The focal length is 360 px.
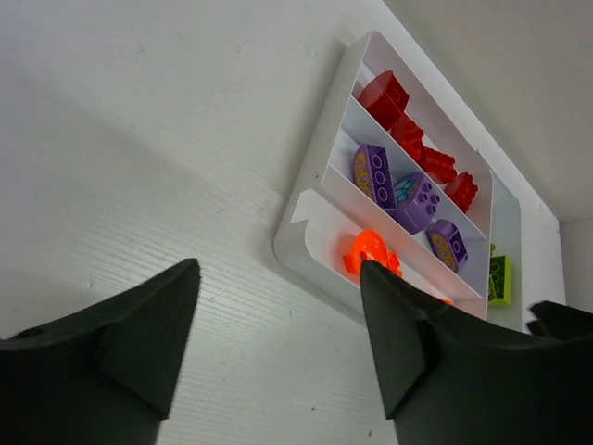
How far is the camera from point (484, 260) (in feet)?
1.394

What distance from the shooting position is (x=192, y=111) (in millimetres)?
251

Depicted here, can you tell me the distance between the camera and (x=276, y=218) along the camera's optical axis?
0.922 feet

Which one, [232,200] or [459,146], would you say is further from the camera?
[459,146]

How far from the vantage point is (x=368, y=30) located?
424mm

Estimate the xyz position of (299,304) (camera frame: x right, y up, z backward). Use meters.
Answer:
(0.001, -0.059, -0.280)

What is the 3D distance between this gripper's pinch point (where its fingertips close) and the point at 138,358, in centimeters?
6.9

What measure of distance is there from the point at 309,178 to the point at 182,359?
0.184 metres

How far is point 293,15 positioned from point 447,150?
249 mm

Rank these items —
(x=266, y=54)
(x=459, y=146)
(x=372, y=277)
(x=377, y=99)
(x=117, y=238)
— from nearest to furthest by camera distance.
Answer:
1. (x=372, y=277)
2. (x=117, y=238)
3. (x=266, y=54)
4. (x=377, y=99)
5. (x=459, y=146)

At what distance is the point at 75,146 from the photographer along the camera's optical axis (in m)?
0.199

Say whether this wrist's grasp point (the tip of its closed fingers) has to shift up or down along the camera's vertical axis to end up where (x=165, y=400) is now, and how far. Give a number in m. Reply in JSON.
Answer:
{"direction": "down", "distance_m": 0.038}

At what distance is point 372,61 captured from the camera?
0.388 m

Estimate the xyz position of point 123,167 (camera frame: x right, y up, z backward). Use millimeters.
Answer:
(-104, 36, -214)

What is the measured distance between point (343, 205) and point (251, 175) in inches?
3.59

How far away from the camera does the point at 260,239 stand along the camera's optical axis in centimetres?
26.8

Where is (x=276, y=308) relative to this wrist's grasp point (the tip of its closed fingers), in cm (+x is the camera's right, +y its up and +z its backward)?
(-1.0, -4.3, -11.6)

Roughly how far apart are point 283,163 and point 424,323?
23.0 centimetres

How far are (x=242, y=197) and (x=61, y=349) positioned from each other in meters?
0.206

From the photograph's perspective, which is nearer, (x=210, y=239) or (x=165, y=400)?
(x=165, y=400)

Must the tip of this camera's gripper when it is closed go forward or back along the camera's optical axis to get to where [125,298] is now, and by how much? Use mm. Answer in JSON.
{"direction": "back", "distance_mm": 50}

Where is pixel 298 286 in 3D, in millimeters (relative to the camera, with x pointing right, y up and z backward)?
(0, -45, -283)

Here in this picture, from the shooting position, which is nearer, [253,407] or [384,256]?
[253,407]

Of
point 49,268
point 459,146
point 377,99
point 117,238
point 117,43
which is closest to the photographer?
point 49,268

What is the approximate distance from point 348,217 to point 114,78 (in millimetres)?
210

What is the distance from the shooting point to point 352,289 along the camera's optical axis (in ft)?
0.904

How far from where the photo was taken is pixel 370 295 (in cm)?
13.9
